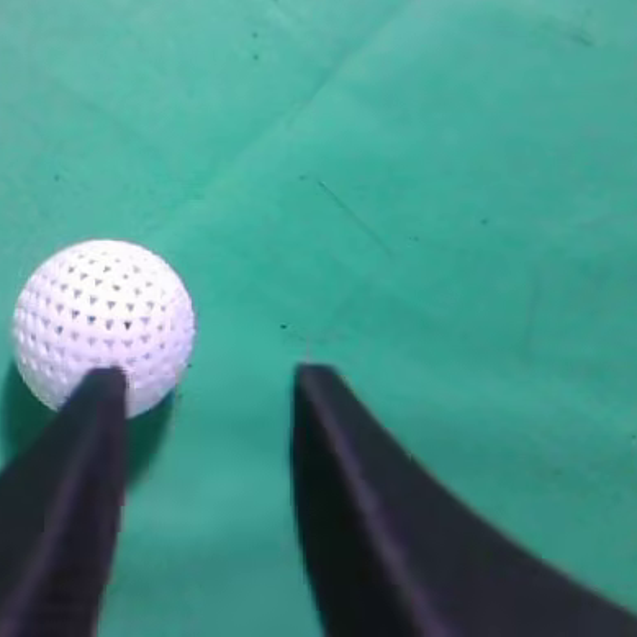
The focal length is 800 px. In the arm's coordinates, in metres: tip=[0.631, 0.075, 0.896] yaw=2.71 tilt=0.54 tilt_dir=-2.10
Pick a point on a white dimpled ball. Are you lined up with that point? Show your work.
White dimpled ball: pixel (105, 305)
Spot straight below the gripper: (191, 400)
Offset right in the image ≈ -0.020 m
Offset up in the image ≈ 0.020 m
Image right, in the arm's axes = (cos(yaw), sin(yaw)) = (cos(2.71), sin(2.71)) = (-0.908, 0.418)
Image up, in the arm's axes = (-sin(yaw), cos(yaw)) = (-0.418, -0.908)
Move = offset right × image right + offset up × image up = -0.020 × (-0.908, 0.418) + 0.020 × (-0.418, -0.908) = (0.010, -0.027) m
Goal = tip + move = (0.631, 0.075) + (0.010, -0.027) = (0.641, 0.048) m
Distance to move = √(0.010² + (-0.027)²) = 0.029 m
Lined up (within 0.02 m)? 0.029 ≥ 0.02, so no
